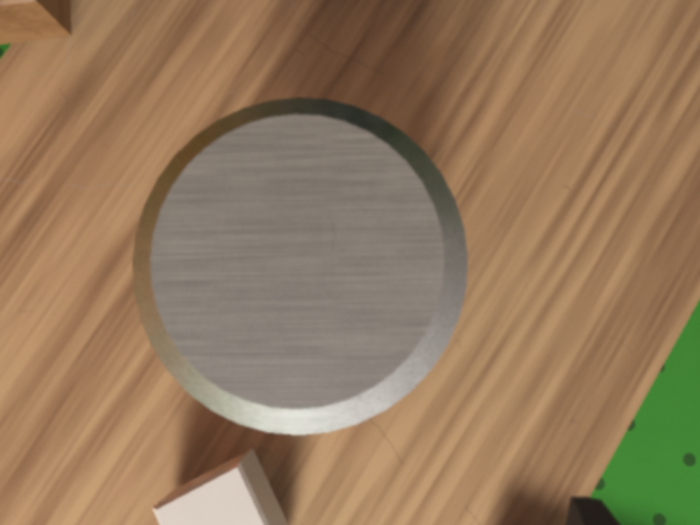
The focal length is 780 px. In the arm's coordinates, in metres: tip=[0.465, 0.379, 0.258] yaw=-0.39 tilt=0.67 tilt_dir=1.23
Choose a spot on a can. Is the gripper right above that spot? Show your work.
Can: pixel (300, 265)
Where the gripper would land if it went straight down: (335, 396)
Error right in the picture ~ 0.001 m
Error up in the picture ~ 0.030 m
Picture right, in the arm's axes = (cos(yaw), sin(yaw)) = (cos(-0.39), sin(-0.39)) = (0.925, -0.380)
Picture up, in the arm's axes = (-sin(yaw), cos(yaw)) = (0.380, 0.925)
Move = error right * picture right + error up * picture up = 0.001 * (0.925, -0.380) + 0.030 * (0.380, 0.925) = (0.012, 0.027) m
Goal = tip + move = (0.465, 0.379) + (0.012, 0.027) = (0.477, 0.406) m
Distance to move = sqrt(0.012**2 + 0.027**2) = 0.030 m
Lined up (within 0.02 m)? 0.030 >= 0.02, so no
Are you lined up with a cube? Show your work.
Cube: pixel (224, 502)
Where the gripper would land if it went straight down: (335, 396)
Error right in the picture ~ -0.029 m
Error up in the picture ~ -0.026 m
Picture right, in the arm's axes = (cos(yaw), sin(yaw)) = (cos(-0.39), sin(-0.39)) = (0.925, -0.380)
Picture up, in the arm's axes = (-sin(yaw), cos(yaw)) = (0.380, 0.925)
Move = error right * picture right + error up * picture up = -0.029 * (0.925, -0.380) + (-0.026) * (0.380, 0.925) = (-0.037, -0.013) m
Goal = tip + move = (0.465, 0.379) + (-0.037, -0.013) = (0.428, 0.366) m
Distance to move = sqrt((-0.037)**2 + (-0.013)**2) = 0.039 m
Lined up (within 0.02 m)? 0.039 >= 0.02, so no
